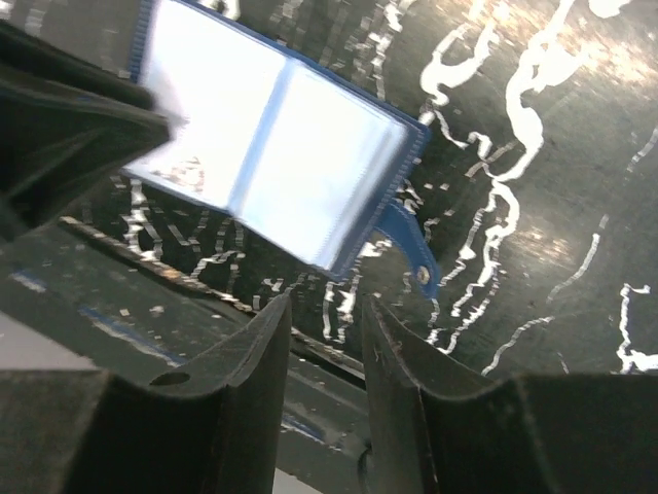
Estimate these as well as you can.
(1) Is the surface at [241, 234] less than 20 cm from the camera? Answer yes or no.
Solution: No.
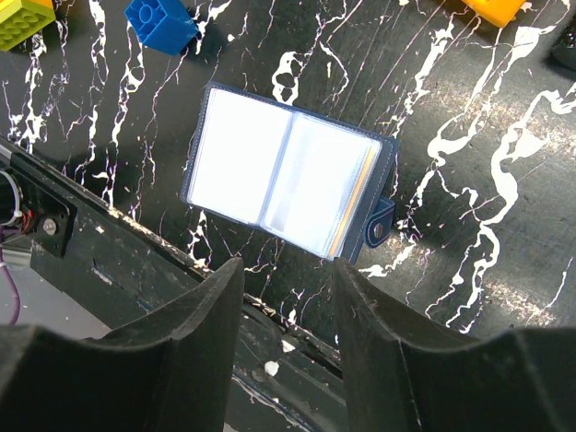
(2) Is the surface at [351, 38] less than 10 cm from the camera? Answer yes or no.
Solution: No.
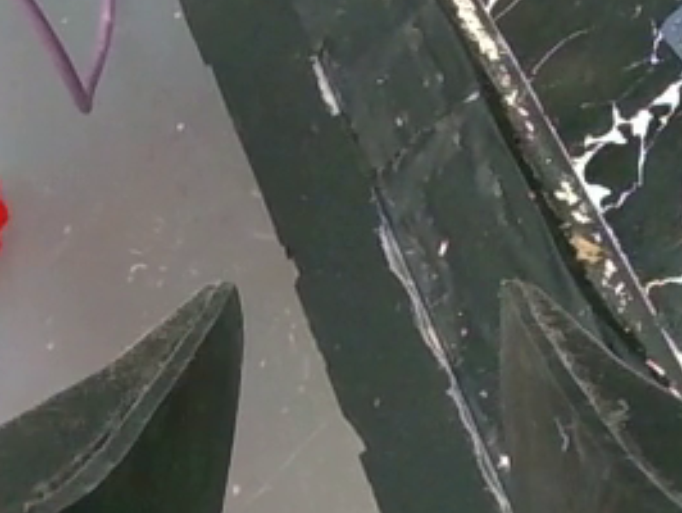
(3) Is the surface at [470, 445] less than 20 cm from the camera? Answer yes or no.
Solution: No.
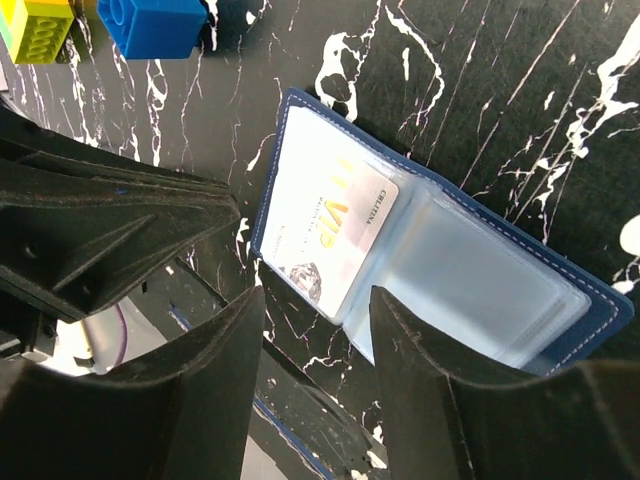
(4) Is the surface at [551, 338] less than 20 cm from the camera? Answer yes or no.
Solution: Yes.
